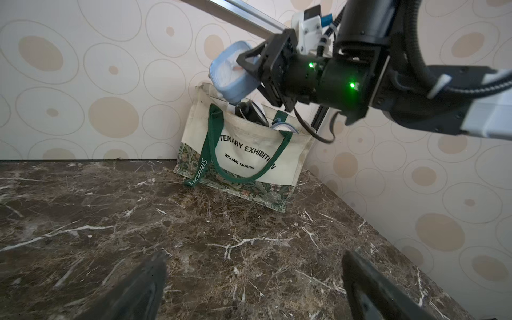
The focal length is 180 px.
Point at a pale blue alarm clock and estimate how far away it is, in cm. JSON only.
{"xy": [227, 74], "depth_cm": 28.8}
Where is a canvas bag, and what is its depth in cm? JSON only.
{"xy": [249, 155], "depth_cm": 41.8}
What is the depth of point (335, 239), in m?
0.501
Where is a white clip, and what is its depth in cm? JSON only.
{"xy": [440, 84], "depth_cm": 15.9}
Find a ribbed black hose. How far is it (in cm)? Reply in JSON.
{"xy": [414, 33], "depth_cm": 16.9}
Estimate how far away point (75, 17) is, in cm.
34.6
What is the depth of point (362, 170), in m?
0.712
